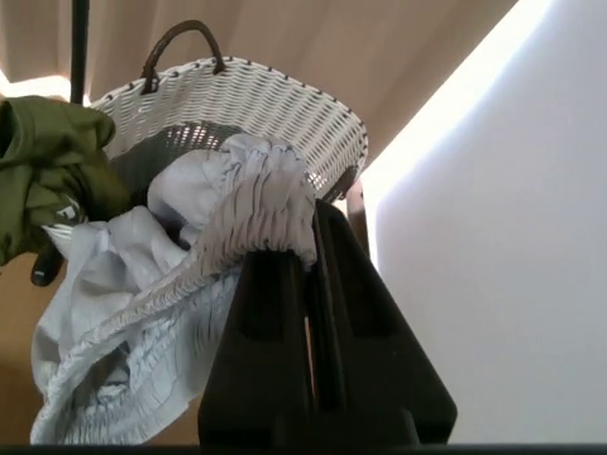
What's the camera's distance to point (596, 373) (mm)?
582 millimetres
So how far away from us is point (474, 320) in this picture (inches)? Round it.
30 inches
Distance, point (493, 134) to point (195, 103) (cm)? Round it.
59 centimetres
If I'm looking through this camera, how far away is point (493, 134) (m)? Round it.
0.86 metres
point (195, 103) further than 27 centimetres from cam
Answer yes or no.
yes
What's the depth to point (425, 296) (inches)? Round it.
35 inches
